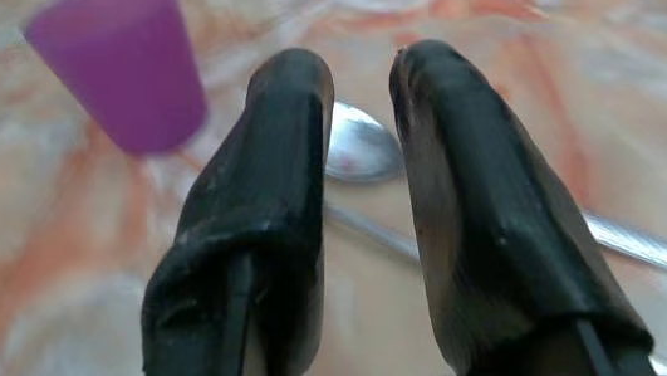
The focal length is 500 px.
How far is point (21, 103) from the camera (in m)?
0.36
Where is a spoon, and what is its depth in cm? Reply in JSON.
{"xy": [361, 159], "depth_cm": 22.6}
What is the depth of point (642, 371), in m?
0.06
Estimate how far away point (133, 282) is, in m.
0.22
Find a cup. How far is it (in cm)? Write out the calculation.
Location: (112, 39)
Opposite edges: (66, 85), (190, 50)
Apparent size = sqrt((190 - 66)^2 + (85 - 50)^2) = 129 px
Real size: about 6.2 cm
Distance from the camera = focal length * real size / apparent size = 500 * 6.2 / 129 = 24.0 cm
